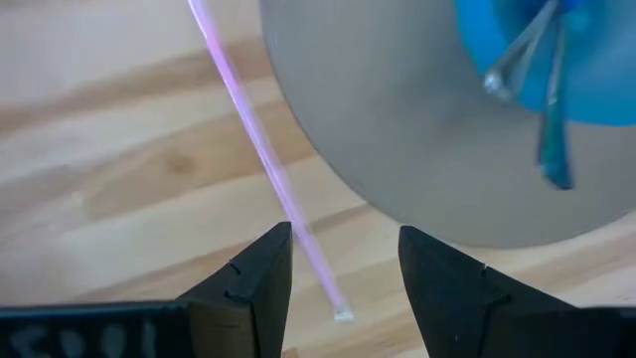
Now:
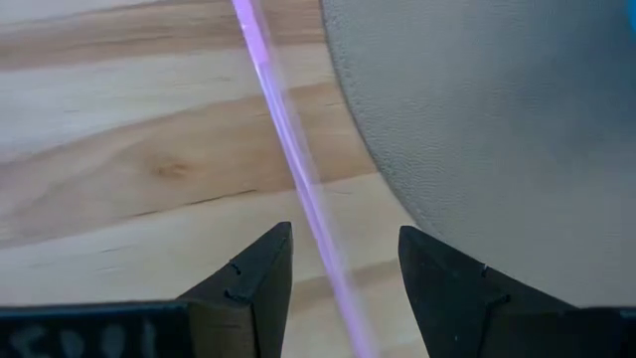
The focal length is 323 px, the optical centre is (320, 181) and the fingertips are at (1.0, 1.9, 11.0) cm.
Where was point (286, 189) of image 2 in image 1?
[259, 173]
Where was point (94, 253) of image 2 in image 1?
[138, 226]
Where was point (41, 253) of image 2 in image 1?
[103, 229]
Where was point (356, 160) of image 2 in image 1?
[302, 148]
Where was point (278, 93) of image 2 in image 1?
[247, 111]
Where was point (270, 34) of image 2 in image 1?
[238, 73]
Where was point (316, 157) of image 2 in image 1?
[276, 150]
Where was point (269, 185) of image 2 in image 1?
[248, 171]
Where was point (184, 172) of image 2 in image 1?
[191, 167]
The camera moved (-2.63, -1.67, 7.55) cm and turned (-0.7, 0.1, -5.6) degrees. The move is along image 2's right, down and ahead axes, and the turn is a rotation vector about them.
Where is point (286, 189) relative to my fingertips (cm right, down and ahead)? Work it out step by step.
Match in image 1: (259, 173)
Lens distortion: small
Without the rotation = (259, 173) rotated by (0.7, -0.1, 5.6) degrees = (260, 163)
Disparity in x = 260 − 286 = -26 px
Pixels from centre = 260 − 320 = -60 px
Depth = (focal length × move right − pixels from centre × move ahead) / disparity = (323 × (-2.63) − (-60) × 7.55) / (-26) = (-849.49 − (-453)) / (-26) = -396.49 / (-26) = 15.2 cm
Right of the camera = (x − centre x) × depth / focal length = (286 − 320) × 15.2 / 323 = -1.6 cm
Down from the camera = (y − centre y) × depth / focal length = (189 − 181) × 15.2 / 323 = 0.4 cm
From the fingertips = (right, down, depth) − fingertips = (-1.6, 0.4, 15.2) − (1.0, 1.9, 11.0) = (-2.6, -1.5, 4.2) cm
Would closing now pinch that exact spot? no
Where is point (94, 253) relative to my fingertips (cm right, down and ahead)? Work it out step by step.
Match in image 1: (138, 226)
Lens distortion: small
Without the rotation = (138, 226) rotated by (0.7, -0.1, 5.6) degrees = (134, 204)
Disparity in y = 204 − 253 = -49 px
Pixels from centre = 204 − 181 = 23 px
Depth = (focal length × move down − pixels from centre × move ahead) / disparity = (323 × (-1.67) − 23 × 7.55) / (-49) = (-539.41 − 173.65) / (-49) = -713.06 / (-49) = 14.6 cm
Right of the camera = (x − centre x) × depth / focal length = (94 − 320) × 14.6 / 323 = -10.2 cm
Down from the camera = (y − centre y) × depth / focal length = (253 − 181) × 14.6 / 323 = 3.3 cm
From the fingertips = (right, down, depth) − fingertips = (-10.2, 3.3, 14.6) − (1.0, 1.9, 11.0) = (-11.2, 1.4, 3.6) cm
Would closing now pinch that exact spot? no
